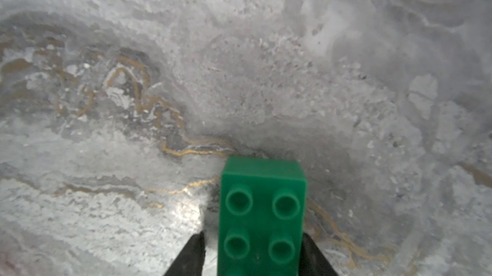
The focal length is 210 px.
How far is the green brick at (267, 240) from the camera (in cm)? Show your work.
True span ≈ 3.1 cm
Edges: (218, 237), (300, 242)
Span in pixels = √((300 − 218)² + (242 − 237)²) = 82 px
Distance from the camera = focal length × true span ÷ span in pixels = 210 × 3.1 ÷ 82 = 7.9 cm
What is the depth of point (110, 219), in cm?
10.2
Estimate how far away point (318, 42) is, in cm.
8.6
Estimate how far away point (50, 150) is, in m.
0.097
